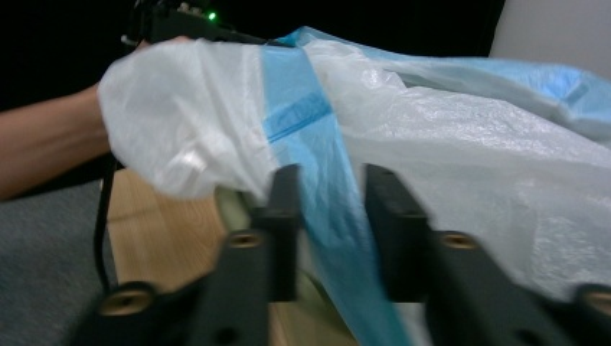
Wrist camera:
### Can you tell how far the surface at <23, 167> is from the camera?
26.5 centimetres

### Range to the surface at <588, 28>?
133.9 centimetres

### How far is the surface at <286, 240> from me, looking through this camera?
7.2 centimetres

